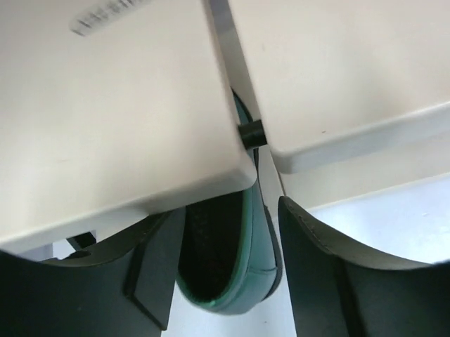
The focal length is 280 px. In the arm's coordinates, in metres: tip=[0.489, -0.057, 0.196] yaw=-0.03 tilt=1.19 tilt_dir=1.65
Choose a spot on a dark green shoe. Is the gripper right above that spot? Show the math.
Dark green shoe: at (230, 267)
Going straight down, the gripper lands at: (230, 204)
Offset right in the image ≈ -0.012 m
Offset up in the image ≈ -0.034 m
Image right, in the arm's axes = (cos(yaw), sin(yaw)) = (cos(-0.03), sin(-0.03)) = (1.000, -0.030)
Image up, in the arm's axes = (-sin(yaw), cos(yaw)) = (0.030, 1.000)
Move = offset right × image right + offset up × image up = -0.012 × (1.000, -0.030) + (-0.034) × (0.030, 1.000) = (-0.013, -0.034) m
New position = tip + move = (0.489, -0.057) + (-0.013, -0.034) = (0.476, -0.091) m
Length of the move = √((-0.013)² + (-0.034)²) = 0.036 m
Lined up (within 0.02 m)? 0.036 ≥ 0.02, so no
